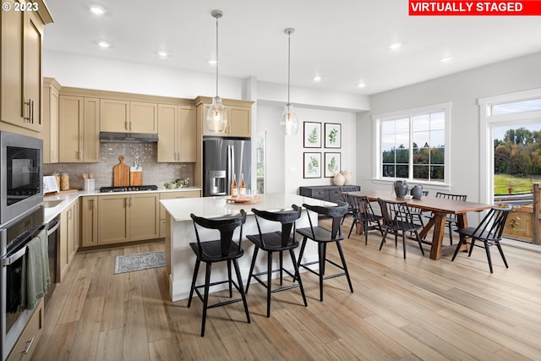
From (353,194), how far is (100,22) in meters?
4.51

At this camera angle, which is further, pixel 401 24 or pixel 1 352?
pixel 401 24

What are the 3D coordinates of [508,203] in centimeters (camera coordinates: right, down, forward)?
(393, 38, 504)

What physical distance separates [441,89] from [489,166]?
1.67m

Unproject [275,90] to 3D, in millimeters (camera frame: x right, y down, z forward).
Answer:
(111, -1813, 6164)

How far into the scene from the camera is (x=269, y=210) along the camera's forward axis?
3.04 m

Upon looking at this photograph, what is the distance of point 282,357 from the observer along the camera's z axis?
2102mm

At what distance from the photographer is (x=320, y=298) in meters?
2.92

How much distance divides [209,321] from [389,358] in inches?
55.7

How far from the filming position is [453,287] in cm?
327

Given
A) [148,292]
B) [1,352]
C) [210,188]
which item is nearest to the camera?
[1,352]

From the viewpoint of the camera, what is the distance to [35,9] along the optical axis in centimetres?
203

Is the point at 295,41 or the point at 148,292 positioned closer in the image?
the point at 148,292

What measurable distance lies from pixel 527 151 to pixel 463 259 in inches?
85.4

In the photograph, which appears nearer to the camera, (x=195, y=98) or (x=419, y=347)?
(x=419, y=347)

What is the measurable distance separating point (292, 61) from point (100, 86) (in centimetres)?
301

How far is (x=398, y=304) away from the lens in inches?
113

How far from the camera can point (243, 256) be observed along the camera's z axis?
10.8 feet

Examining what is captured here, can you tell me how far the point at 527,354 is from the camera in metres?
2.13

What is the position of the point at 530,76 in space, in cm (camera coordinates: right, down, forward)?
(389, -155, 455)

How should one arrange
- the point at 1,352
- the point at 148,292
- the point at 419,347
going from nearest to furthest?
1. the point at 1,352
2. the point at 419,347
3. the point at 148,292

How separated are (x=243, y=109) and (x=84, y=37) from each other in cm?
253

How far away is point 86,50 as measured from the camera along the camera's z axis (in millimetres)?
4398
